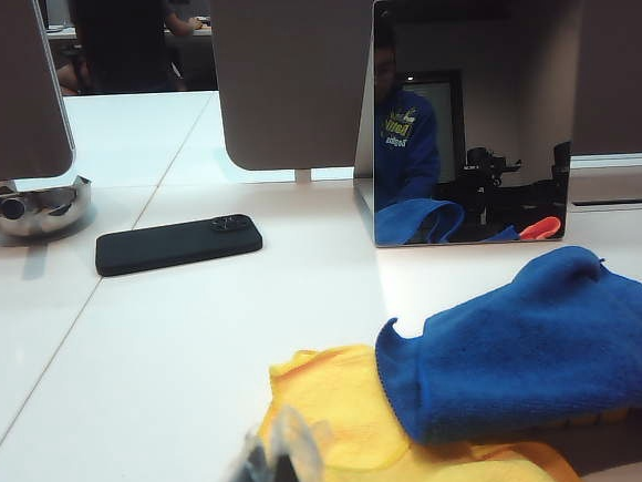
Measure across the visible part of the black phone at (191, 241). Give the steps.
Actual size ≈ 16.1 cm
Endpoints: (97, 257), (257, 230)
Apparent size = sqrt((257 - 97)^2 + (257 - 230)^2) = 162 px
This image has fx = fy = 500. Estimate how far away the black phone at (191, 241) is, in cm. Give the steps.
Distance = focal length * actual size / apparent size = 500 * 16.1 / 162 = 49.7 cm
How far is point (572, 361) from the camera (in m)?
0.258
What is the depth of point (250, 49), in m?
0.605
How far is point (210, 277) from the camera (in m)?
0.474
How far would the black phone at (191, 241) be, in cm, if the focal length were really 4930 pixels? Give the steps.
Distance = focal length * actual size / apparent size = 4930 * 16.1 / 162 = 490.0 cm
